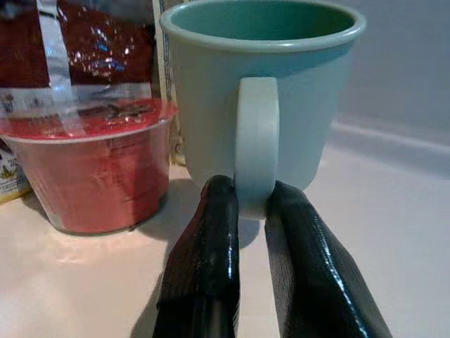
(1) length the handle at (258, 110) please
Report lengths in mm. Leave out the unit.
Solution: 49
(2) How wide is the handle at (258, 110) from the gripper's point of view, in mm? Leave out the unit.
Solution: 13
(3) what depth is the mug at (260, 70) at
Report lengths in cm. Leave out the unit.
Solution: 10.2
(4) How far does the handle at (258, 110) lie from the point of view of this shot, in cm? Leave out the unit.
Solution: 8.9
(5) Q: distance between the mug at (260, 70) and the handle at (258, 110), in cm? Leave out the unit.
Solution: 2.2
